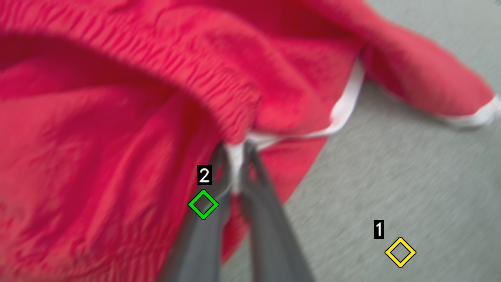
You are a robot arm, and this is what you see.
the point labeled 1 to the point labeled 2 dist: 0.12 m
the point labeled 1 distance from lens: 0.14 m
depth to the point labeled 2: 0.07 m
